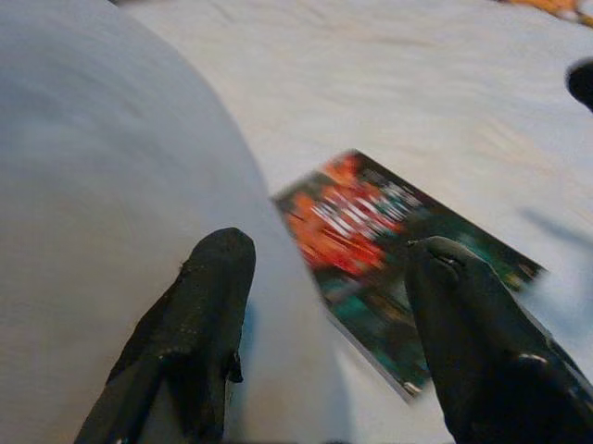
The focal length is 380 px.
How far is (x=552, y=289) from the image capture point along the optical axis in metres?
0.295

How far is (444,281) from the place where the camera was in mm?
79

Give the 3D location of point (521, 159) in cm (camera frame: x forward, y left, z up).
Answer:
(40.8, -24.0, 7.1)

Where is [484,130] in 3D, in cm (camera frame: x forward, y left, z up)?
(44.7, -21.9, 11.2)

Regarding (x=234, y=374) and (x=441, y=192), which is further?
(x=441, y=192)

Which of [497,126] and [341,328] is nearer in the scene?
[341,328]

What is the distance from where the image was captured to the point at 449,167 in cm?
40.2

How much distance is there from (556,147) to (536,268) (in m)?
0.207

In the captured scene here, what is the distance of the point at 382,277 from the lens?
296 millimetres

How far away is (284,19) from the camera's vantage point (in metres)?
0.767

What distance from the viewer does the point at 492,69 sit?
55.6cm

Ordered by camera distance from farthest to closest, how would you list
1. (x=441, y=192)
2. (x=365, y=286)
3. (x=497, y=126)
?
(x=497, y=126), (x=441, y=192), (x=365, y=286)

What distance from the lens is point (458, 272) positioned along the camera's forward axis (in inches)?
3.06

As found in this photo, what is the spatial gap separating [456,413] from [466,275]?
2.6cm

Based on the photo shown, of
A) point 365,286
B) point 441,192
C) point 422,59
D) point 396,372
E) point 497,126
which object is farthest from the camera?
point 422,59

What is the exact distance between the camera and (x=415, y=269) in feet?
0.310

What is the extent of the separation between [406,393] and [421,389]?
0.033 feet

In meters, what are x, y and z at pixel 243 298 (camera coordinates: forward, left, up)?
(0.088, 0.013, -0.017)

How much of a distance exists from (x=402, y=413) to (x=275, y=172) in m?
0.260

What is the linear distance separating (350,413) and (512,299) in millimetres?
202

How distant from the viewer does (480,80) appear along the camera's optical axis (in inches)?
21.08

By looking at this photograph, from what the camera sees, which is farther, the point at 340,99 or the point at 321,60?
the point at 321,60
